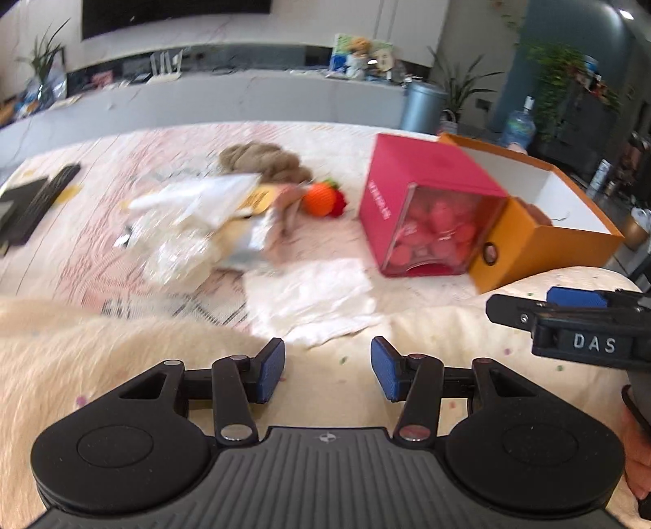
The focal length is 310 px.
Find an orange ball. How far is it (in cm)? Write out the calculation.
Location: (320, 200)
Edge pixels: (312, 215), (327, 184)
Size in the image = √((327 − 312)² + (215 − 184)²) = 34 px
True size ≈ 4.1 cm
Distance from the camera = focal length × true size / size in the image = 310 × 4.1 / 34 = 37.4 cm
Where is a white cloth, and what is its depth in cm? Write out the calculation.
Location: (309, 293)
Edge pixels: (248, 315), (372, 293)
Size in the image = √((372 − 248)² + (315 − 293)²) = 126 px
True size ≈ 10.9 cm
Distance from the camera = focal length × true size / size in the image = 310 × 10.9 / 126 = 26.8 cm
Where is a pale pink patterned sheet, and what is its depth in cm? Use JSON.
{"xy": [101, 212], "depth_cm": 33.1}
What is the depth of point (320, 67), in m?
1.62
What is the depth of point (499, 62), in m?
1.67
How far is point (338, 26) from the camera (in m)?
1.41
